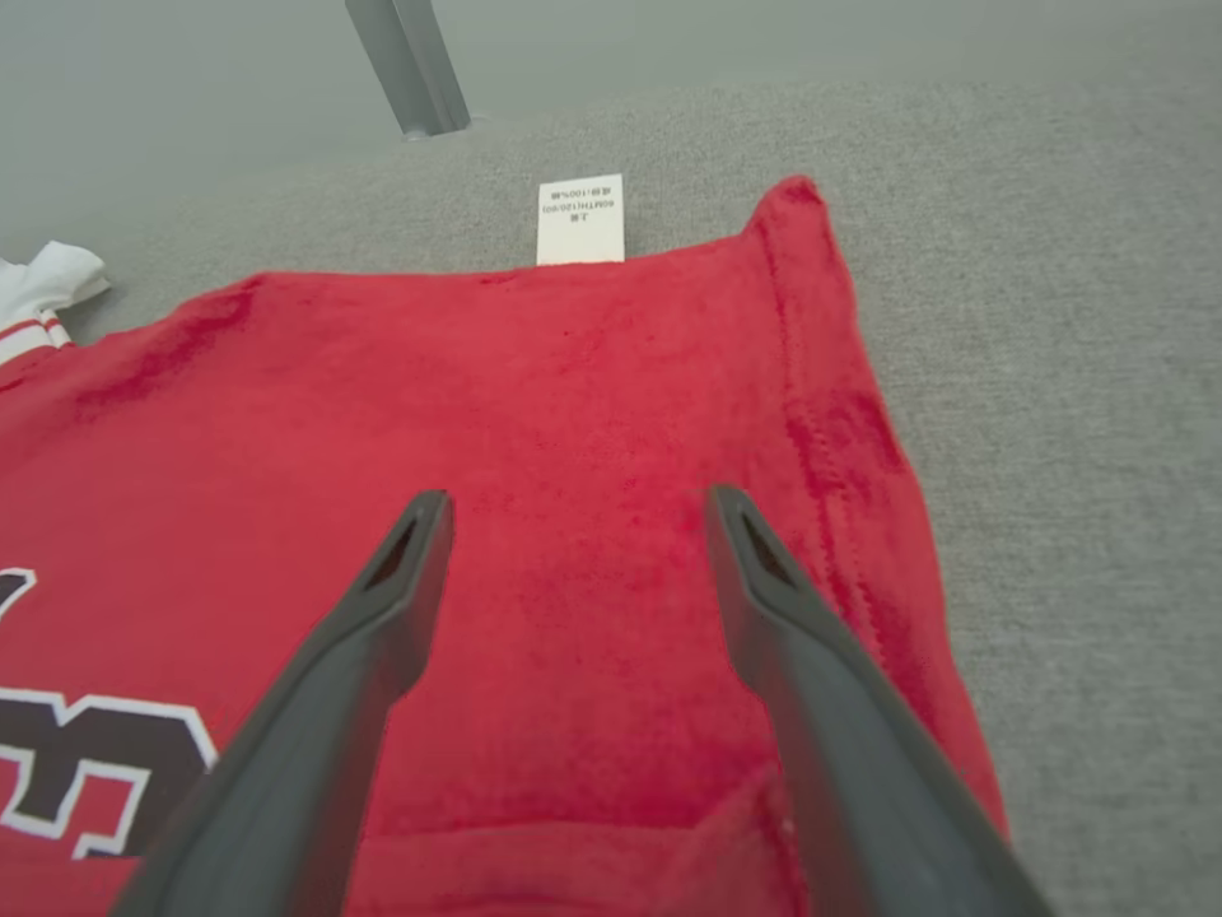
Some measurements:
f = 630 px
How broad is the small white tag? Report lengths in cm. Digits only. 2.6
